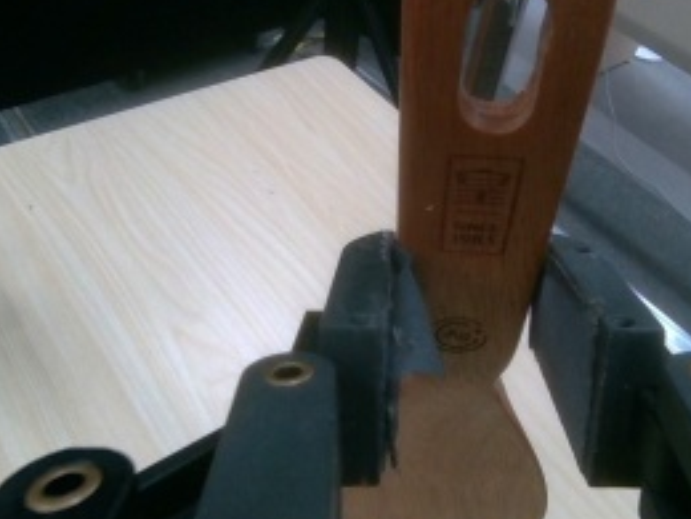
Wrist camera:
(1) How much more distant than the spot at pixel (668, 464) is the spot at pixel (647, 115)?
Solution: 1.920 m.
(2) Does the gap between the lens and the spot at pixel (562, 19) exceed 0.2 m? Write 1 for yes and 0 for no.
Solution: 0
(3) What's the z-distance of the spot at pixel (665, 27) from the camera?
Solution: 1.506 m.
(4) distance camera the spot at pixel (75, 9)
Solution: 0.991 m.
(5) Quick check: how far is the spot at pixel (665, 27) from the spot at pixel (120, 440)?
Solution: 1.697 m.
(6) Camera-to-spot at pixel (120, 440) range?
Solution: 0.426 m.
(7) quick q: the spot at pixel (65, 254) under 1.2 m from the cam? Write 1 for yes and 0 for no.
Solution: 1
